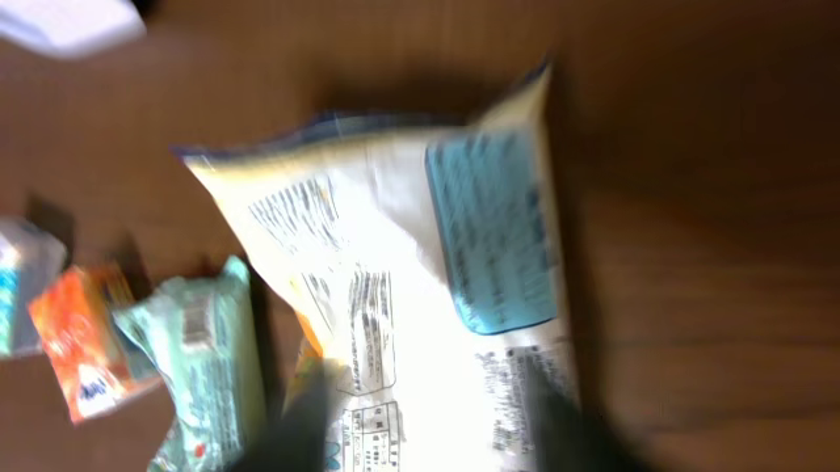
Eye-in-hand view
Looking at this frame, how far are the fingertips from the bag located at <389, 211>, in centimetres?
Estimated at 5 centimetres.
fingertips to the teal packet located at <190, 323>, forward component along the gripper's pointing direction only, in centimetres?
9 centimetres in the pointing direction.
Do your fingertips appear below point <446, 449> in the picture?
No.
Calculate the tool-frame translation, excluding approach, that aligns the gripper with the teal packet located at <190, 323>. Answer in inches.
Move the gripper 4 inches left and 2 inches down.
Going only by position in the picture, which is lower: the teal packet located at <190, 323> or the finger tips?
In the picture, the finger tips appear lower than the teal packet located at <190, 323>.
